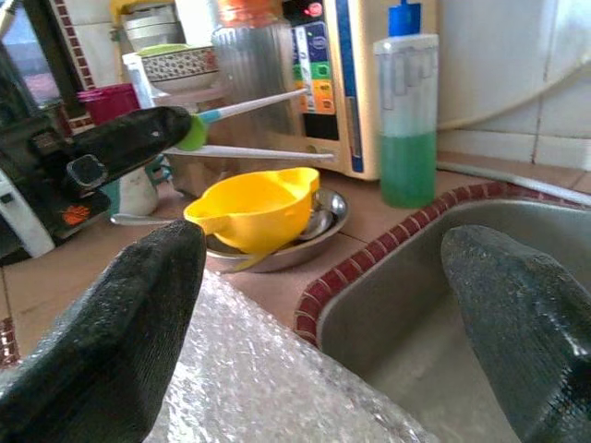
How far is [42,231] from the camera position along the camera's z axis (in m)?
0.188

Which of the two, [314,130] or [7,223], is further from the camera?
[314,130]

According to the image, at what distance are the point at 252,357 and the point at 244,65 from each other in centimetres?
33.8

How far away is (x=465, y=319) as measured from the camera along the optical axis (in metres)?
0.089

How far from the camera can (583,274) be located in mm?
380

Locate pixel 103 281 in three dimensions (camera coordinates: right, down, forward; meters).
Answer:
(-0.035, 0.012, 0.067)

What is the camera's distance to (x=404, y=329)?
395 mm

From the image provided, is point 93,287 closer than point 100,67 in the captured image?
Yes

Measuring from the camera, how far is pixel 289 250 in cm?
32.3

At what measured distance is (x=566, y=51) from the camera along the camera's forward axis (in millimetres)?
394

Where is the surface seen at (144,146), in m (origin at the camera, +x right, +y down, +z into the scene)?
(-0.091, -0.043, 0.227)

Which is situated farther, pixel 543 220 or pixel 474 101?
pixel 474 101

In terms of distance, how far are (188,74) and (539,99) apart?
41.9 cm

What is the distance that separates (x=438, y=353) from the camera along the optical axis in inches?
16.06

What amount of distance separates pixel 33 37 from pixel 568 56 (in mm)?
916

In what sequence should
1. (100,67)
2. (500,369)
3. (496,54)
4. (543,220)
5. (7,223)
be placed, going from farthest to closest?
(100,67)
(496,54)
(543,220)
(7,223)
(500,369)

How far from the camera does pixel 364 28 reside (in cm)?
36.6

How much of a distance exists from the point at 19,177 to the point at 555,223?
0.454 meters

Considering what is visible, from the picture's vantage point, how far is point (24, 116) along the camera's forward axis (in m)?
0.365

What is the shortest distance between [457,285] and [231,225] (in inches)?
9.93

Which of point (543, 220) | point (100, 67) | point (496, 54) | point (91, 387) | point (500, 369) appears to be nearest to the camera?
point (91, 387)

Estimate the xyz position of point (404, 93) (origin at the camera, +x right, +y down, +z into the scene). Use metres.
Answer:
(0.106, -0.118, 0.353)

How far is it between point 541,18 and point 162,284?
0.498m
